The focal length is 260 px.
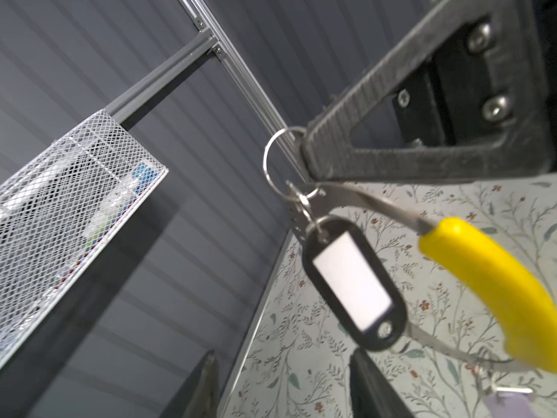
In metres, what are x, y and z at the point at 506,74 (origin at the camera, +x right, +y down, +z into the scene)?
(0.070, -0.039, 0.080)

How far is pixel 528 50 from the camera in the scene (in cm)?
7.9

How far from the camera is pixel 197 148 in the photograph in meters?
0.577

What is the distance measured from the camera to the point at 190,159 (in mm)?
561

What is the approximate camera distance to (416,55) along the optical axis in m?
0.081

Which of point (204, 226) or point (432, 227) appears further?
point (204, 226)

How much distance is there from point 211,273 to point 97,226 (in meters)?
0.252

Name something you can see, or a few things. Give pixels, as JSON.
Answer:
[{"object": "lilac tag", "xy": [510, 410]}, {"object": "yellow tag", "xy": [496, 293]}, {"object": "keyring", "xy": [362, 197]}]

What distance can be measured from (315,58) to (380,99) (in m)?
0.593

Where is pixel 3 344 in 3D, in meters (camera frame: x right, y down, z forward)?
(-0.265, 0.122, 0.251)

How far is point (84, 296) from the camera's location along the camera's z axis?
15.52 inches

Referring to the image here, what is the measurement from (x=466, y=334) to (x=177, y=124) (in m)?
0.600

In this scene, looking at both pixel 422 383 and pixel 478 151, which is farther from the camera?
pixel 422 383

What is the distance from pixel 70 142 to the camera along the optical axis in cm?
31.7

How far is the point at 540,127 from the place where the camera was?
0.266 feet

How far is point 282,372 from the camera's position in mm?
457

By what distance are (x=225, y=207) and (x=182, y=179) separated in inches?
4.46

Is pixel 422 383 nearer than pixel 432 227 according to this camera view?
No
